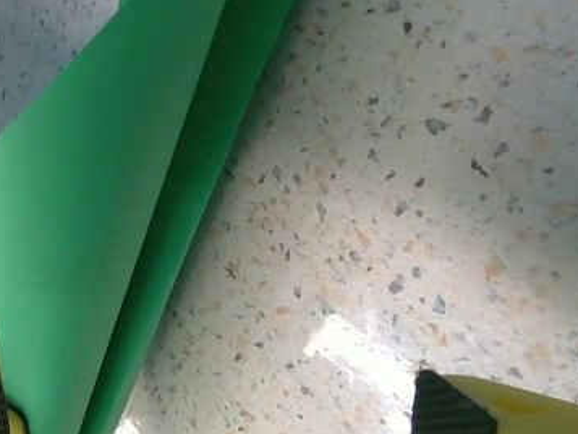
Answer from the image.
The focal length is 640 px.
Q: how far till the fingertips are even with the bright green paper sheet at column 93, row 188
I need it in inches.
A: Roughly 1.3 inches.
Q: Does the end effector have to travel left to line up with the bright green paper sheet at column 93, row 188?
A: yep
